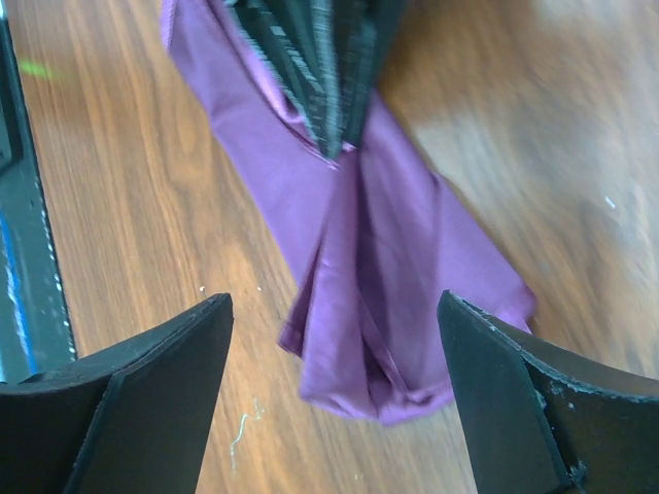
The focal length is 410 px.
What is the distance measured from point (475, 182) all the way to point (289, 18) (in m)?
0.103

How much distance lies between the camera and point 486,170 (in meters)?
0.179

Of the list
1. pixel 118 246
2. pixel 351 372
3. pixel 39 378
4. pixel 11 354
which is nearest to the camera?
pixel 39 378

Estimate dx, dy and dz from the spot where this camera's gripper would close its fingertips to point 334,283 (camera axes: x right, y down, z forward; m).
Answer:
(0.000, -0.006, 0.010)

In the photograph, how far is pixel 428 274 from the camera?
192 mm

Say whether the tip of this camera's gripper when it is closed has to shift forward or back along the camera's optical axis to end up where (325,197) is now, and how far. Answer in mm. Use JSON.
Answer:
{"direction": "forward", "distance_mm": 65}

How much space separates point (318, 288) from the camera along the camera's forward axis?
0.159 meters

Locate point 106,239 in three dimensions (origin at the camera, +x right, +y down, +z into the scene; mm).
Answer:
(-177, -11, 308)

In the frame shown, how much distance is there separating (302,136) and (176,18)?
94 millimetres

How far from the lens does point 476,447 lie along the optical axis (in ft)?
0.360

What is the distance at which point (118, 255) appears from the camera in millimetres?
301

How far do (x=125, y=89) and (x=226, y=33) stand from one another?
121 mm

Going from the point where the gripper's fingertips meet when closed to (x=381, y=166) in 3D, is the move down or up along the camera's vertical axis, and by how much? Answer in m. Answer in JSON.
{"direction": "up", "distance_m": 0.061}

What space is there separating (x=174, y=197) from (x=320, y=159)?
11.6 centimetres

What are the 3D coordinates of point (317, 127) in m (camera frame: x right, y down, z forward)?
(-0.010, -0.060, 0.192)

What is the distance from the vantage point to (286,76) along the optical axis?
0.182m

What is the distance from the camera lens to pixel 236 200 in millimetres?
246

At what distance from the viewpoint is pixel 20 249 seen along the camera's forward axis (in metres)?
0.359

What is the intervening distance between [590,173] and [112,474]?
0.598 feet

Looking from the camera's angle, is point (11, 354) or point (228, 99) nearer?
point (228, 99)

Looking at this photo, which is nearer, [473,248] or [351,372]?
[351,372]

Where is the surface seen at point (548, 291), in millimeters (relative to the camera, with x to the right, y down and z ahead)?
(89, 16, 170)

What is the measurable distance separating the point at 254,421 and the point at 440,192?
0.575 feet

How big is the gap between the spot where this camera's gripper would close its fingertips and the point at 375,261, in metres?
0.058

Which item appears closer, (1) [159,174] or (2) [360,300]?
(2) [360,300]

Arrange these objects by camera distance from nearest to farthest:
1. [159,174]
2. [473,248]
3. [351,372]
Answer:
[351,372] < [473,248] < [159,174]

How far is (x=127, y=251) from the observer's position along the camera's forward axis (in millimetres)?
297
